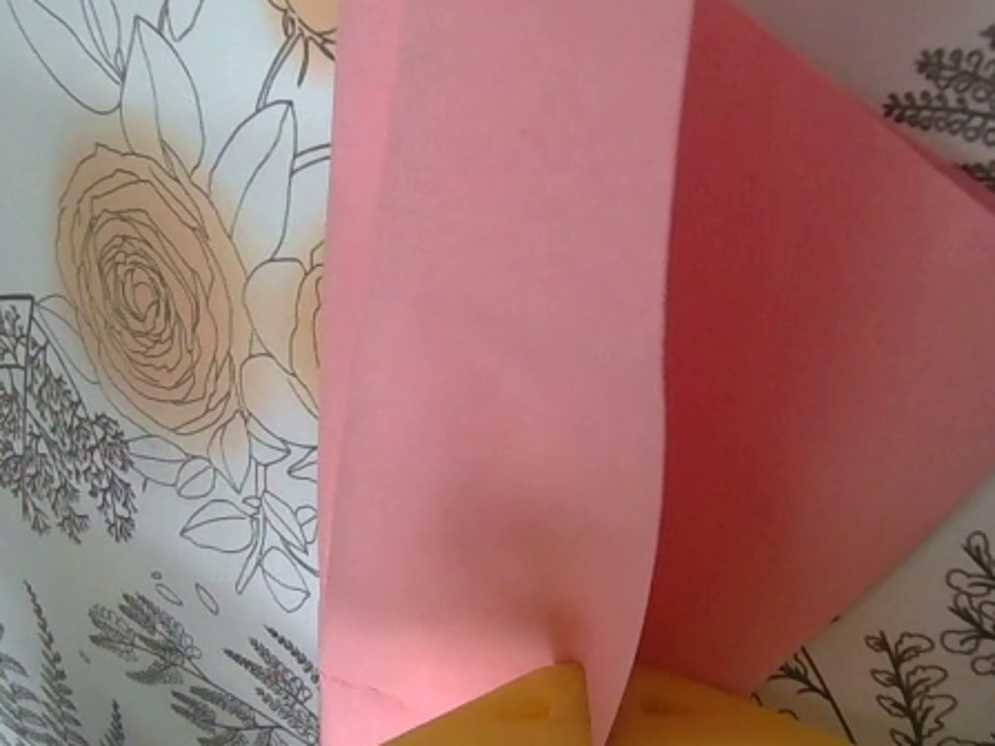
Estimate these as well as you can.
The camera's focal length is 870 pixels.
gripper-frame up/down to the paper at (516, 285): Up 0.047 m
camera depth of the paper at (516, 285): 0.076 m
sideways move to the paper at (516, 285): Left 0.007 m
